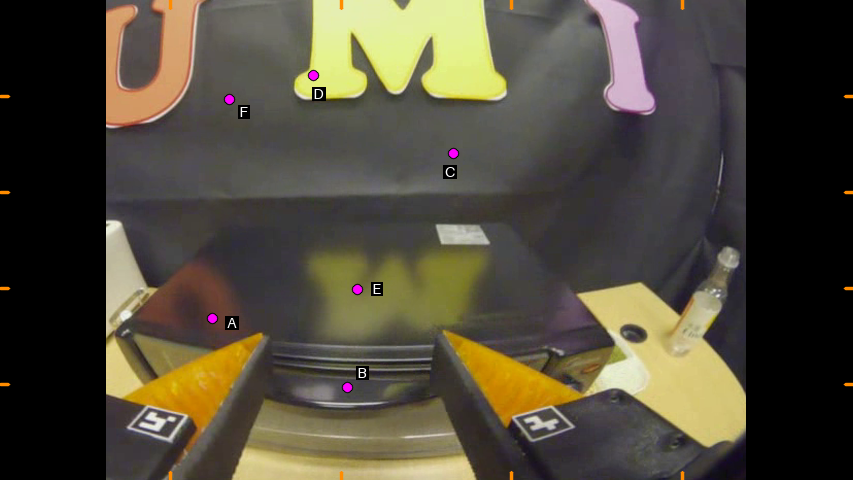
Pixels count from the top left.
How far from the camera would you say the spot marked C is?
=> 20.6 in
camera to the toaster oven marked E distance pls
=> 9.2 in
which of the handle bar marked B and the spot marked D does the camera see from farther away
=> The spot marked D
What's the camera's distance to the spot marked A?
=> 7.0 in
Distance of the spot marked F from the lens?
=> 16.2 in
